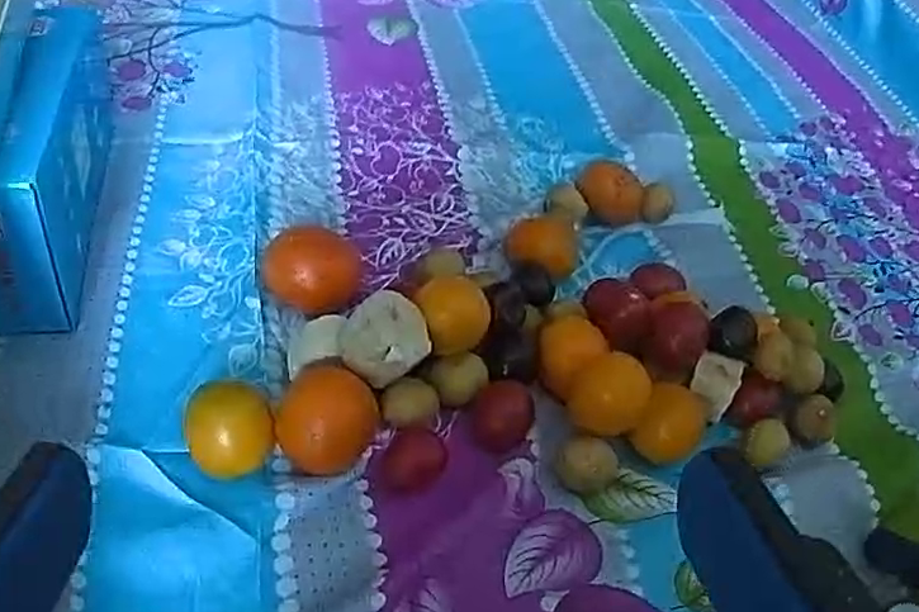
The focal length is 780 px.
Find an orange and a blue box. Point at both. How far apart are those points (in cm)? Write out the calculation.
Orange: at (331, 408), depth ≈ 29.1 cm
Blue box: at (28, 276), depth ≈ 30.2 cm
Offset in the image plane ≈ 13.6 cm
Depth offset = 30.2 − 29.1 = 1.1 cm
Straight-line distance = √(offset in the image plane² + depth offset²) = √(13.6² + 1.1²) = 13.6 cm
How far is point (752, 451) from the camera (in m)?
0.317
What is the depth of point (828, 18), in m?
0.703
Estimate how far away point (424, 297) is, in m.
0.325
